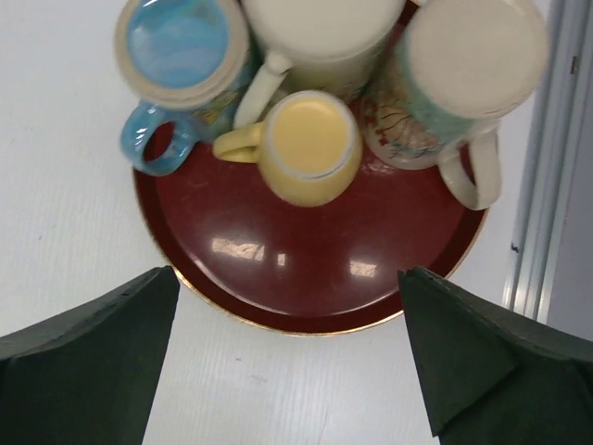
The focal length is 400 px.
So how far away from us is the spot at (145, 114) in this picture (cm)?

25.9 cm.

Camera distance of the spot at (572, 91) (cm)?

That's 39.8 cm.

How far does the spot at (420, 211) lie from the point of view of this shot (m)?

I'd estimate 0.352 m.

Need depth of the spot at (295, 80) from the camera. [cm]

Roughly 27.2 cm from the viewpoint.

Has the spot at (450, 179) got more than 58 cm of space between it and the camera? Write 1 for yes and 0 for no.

0

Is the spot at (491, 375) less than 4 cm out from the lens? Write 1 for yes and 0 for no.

0

